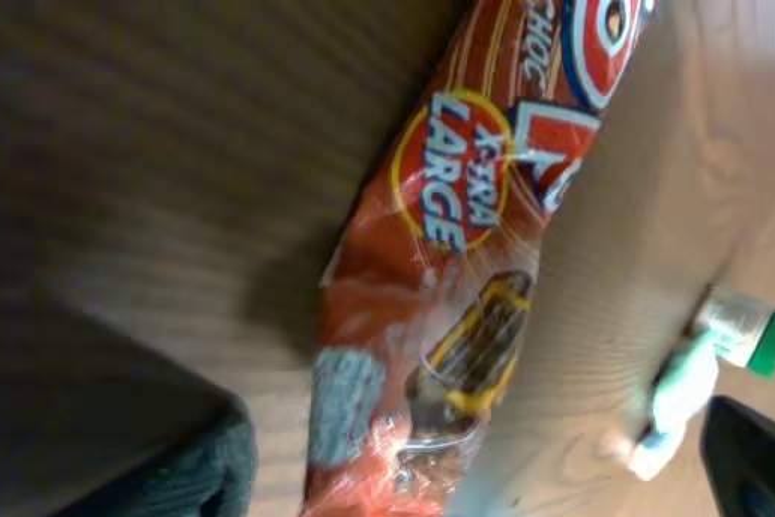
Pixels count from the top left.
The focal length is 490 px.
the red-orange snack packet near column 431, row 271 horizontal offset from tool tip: 0.6 centimetres left.
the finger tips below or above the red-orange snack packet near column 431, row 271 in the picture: Below.
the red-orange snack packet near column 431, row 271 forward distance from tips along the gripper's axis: 1.3 centimetres.
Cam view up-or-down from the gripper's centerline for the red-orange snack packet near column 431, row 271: Up.
